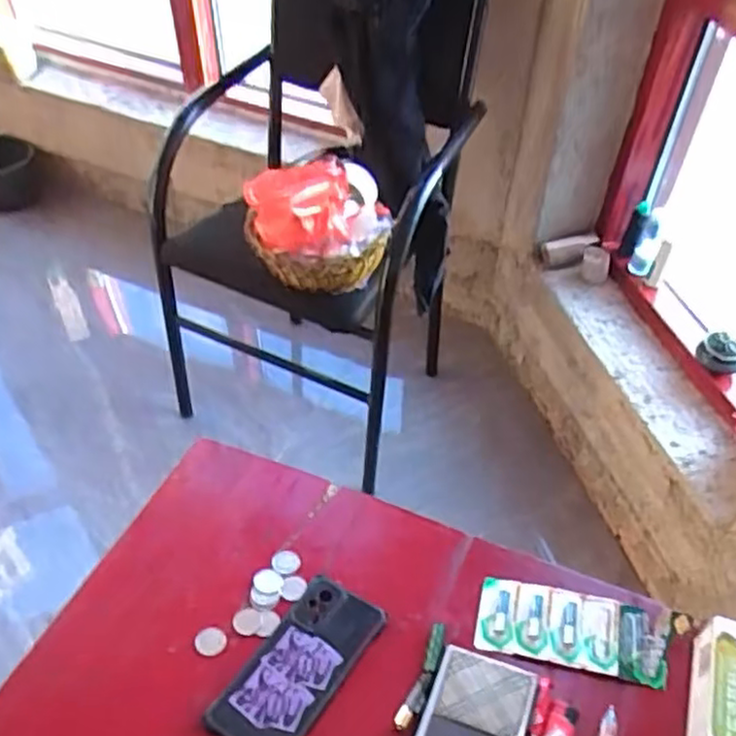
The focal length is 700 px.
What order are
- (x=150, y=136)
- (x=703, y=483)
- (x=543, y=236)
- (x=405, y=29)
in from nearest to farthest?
(x=703, y=483)
(x=405, y=29)
(x=543, y=236)
(x=150, y=136)

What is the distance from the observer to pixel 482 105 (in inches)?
55.44

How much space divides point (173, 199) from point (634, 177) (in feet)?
4.318

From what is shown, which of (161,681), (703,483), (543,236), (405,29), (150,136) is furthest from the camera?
(150,136)

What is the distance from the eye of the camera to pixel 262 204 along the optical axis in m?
1.170

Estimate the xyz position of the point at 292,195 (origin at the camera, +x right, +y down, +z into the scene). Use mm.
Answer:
(-110, -252, 1130)

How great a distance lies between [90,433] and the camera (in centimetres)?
174.7

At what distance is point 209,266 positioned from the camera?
4.494 ft

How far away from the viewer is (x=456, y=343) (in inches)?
75.79

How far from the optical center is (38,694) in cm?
54.1

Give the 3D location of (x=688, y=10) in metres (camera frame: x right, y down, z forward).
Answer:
(0.568, -0.616, 1.310)

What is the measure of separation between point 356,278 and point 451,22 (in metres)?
0.491

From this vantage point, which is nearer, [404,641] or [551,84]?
[404,641]

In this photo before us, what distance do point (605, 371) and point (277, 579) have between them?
3.117ft

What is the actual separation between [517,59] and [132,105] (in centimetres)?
115.8

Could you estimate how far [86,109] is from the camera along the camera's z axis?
7.163 feet

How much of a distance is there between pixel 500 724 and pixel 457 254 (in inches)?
58.16

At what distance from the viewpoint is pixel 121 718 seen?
0.535 metres

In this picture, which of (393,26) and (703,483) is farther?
(393,26)

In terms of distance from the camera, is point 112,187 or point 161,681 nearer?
point 161,681

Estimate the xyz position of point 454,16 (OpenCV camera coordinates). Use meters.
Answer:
(0.160, -0.606, 1.346)

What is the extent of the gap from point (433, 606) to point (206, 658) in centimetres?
20.4

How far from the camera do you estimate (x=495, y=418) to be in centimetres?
168.6
